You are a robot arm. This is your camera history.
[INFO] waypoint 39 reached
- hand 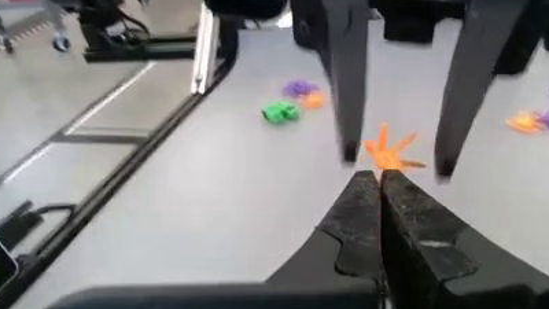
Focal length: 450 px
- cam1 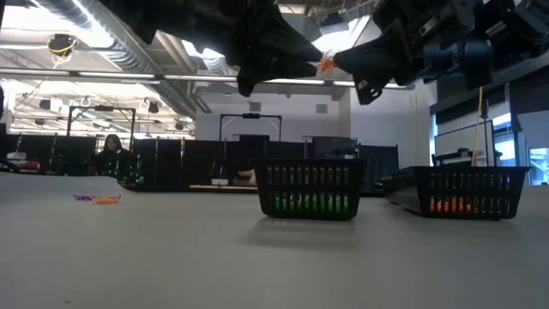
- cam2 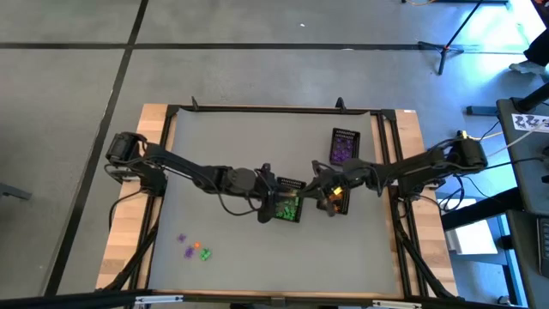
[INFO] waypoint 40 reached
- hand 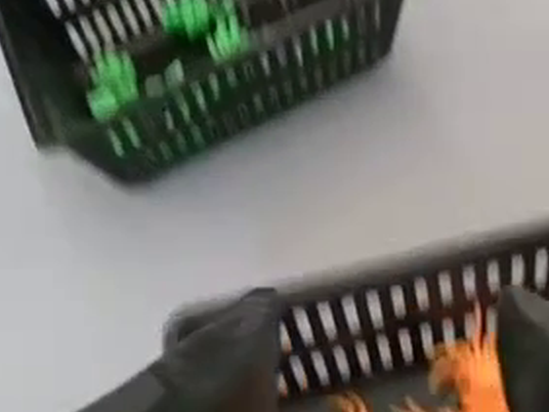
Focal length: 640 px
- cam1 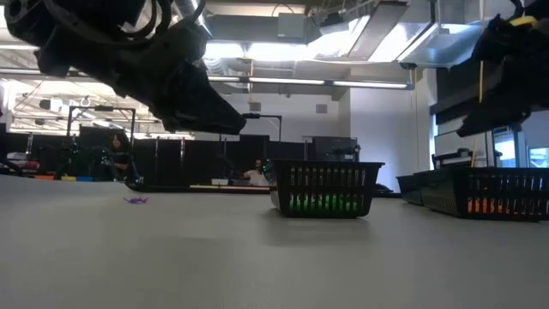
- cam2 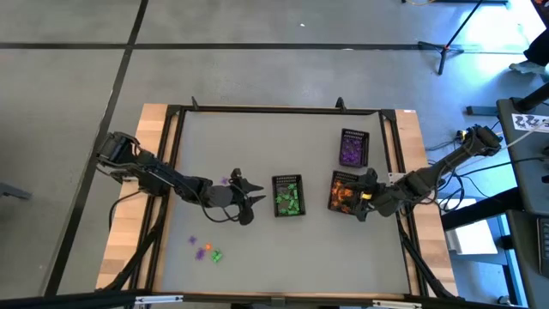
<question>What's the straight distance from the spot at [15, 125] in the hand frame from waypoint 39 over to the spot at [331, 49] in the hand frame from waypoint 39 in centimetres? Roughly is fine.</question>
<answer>284 cm</answer>
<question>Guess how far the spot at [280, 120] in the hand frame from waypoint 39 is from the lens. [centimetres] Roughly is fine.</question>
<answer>48 cm</answer>
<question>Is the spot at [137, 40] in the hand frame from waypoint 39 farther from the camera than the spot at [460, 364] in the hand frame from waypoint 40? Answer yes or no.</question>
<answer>yes</answer>
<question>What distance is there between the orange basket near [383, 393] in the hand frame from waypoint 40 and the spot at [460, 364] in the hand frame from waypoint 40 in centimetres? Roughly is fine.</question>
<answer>3 cm</answer>
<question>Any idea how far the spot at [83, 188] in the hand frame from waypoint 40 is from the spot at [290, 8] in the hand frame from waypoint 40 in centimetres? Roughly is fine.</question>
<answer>13 cm</answer>
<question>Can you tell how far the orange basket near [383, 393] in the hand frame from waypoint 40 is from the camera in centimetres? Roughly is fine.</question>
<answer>20 cm</answer>
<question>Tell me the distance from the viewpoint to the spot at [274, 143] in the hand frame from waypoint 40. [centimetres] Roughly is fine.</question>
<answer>27 cm</answer>
